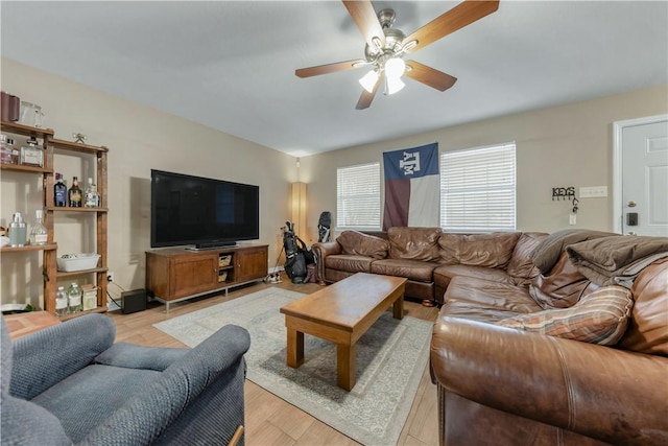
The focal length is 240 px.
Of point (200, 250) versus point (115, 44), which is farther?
point (200, 250)

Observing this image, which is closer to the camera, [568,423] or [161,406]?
[161,406]

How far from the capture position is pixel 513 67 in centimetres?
217

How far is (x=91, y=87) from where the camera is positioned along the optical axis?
253 cm

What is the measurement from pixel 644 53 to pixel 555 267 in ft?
6.36

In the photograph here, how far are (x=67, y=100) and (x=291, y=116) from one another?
224 centimetres

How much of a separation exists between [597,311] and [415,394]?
101 cm

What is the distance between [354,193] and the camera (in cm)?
456

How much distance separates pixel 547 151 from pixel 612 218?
99 cm

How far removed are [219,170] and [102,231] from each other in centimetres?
167

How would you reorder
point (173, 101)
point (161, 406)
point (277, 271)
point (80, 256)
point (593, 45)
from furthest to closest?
point (277, 271), point (173, 101), point (80, 256), point (593, 45), point (161, 406)

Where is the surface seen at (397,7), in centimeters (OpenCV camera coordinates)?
(41, -140, 157)

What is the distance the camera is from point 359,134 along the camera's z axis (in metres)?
3.88

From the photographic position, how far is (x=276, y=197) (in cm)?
471

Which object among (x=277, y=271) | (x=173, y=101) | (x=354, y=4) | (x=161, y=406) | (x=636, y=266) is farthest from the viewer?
(x=277, y=271)

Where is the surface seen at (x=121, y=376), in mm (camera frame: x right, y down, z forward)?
(-782, 565, 890)

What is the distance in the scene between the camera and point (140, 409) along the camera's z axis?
52cm

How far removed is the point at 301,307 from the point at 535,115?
3651 millimetres

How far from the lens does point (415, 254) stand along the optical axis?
3486 millimetres

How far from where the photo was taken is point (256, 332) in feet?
6.97

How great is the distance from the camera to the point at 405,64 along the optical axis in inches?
67.7

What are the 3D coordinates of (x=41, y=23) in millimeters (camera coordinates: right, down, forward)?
(-2069, -1409, 1709)
